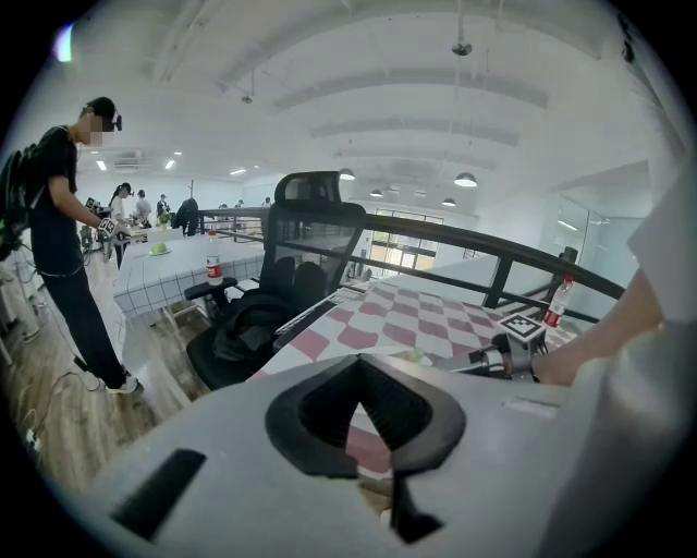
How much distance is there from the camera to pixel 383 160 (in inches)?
182.03

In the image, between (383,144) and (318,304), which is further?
(383,144)

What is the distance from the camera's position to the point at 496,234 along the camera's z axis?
3.737m

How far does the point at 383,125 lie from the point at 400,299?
4786 millimetres

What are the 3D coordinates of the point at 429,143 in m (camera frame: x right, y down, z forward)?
(2.012, -3.548, 3.406)

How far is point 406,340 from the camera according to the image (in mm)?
378

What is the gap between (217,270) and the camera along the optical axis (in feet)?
1.953

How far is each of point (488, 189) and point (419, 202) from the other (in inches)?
92.94

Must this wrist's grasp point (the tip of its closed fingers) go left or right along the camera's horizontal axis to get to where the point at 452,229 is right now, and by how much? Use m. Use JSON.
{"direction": "right", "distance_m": 0.423}

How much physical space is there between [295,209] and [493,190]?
5.564m

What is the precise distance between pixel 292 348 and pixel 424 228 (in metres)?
0.677

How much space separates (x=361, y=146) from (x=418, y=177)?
2179 mm

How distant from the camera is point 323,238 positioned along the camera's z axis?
28.10 inches

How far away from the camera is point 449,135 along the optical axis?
291.2cm

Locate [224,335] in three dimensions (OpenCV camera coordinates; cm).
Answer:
(-45.8, 20.6, 48.3)

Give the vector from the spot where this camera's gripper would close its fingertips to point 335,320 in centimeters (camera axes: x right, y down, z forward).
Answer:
(-5.4, 6.2, 31.6)

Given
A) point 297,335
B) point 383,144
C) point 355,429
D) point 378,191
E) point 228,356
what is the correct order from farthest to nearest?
point 378,191 → point 383,144 → point 228,356 → point 297,335 → point 355,429

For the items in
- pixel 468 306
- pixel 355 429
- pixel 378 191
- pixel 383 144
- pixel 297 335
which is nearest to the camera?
pixel 355 429

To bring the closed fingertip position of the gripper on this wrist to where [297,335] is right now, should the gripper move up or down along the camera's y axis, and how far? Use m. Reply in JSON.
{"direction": "down", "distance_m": 0.079}

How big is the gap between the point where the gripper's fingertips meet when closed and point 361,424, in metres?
0.172

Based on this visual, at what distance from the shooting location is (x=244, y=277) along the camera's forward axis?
813 mm

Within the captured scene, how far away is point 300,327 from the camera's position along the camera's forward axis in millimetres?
382

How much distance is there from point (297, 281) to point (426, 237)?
628mm

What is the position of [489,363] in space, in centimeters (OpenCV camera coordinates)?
(19.5, 12.3, 18.0)

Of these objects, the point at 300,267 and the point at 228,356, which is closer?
the point at 228,356

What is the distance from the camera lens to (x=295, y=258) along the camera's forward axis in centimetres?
76.1

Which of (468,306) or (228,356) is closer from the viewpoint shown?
(228,356)
